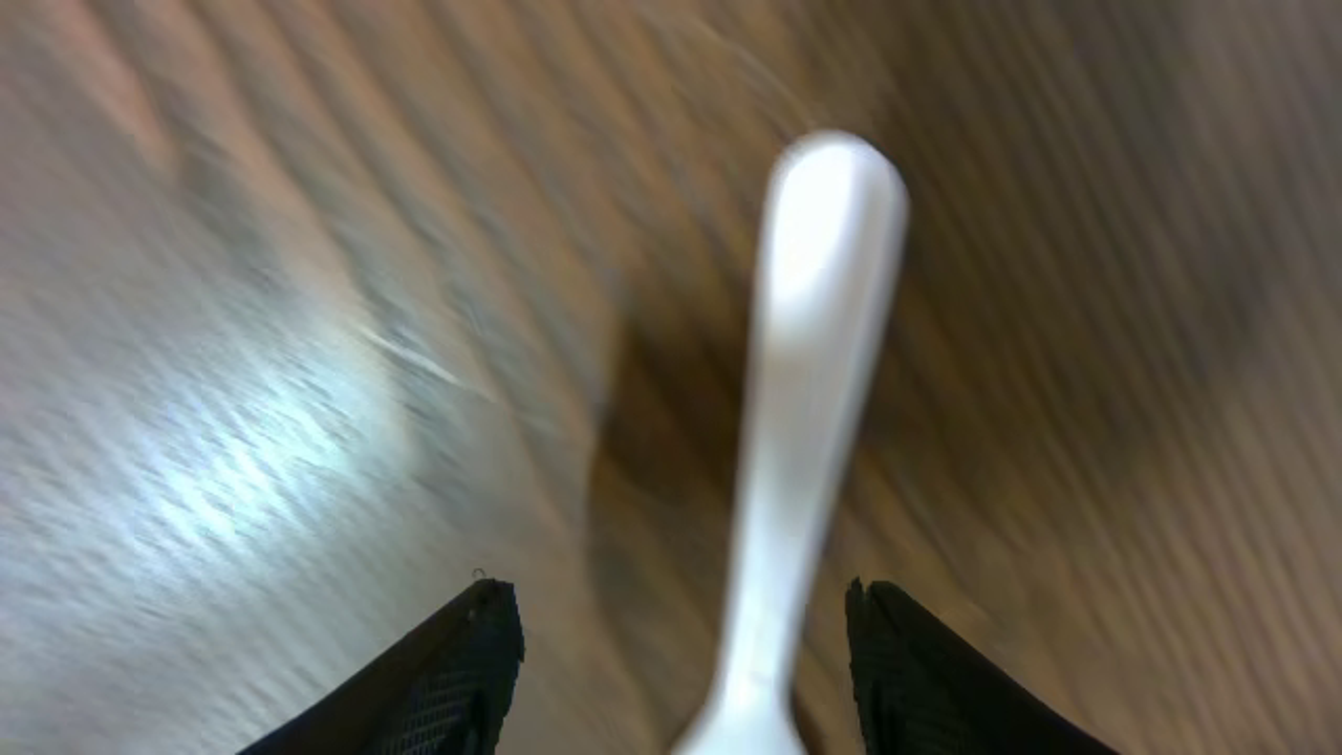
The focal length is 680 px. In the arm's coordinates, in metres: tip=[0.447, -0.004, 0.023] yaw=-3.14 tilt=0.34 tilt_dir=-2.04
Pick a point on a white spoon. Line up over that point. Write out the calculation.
White spoon: at (835, 212)
Where the gripper would land: (643, 533)
Gap right in the image: about 0.033 m
Gap up in the image: about 0.059 m
Image right, in the arm's axes = (cos(yaw), sin(yaw)) = (cos(-3.14), sin(-3.14)) = (-1.000, -0.002)
Image up, in the arm's axes = (-sin(yaw), cos(yaw)) = (0.002, -1.000)
Move = gap right * image right + gap up * image up = 0.033 * (-1.000, -0.002) + 0.059 * (0.002, -1.000) = (-0.033, -0.059) m
New position = tip + move = (0.447, -0.004) + (-0.033, -0.059) = (0.414, -0.063) m
Length of the move = sqrt((-0.033)^2 + (-0.059)^2) = 0.068 m
Lined up before the move (within 0.02 m)? 0.068 >= 0.02, so no
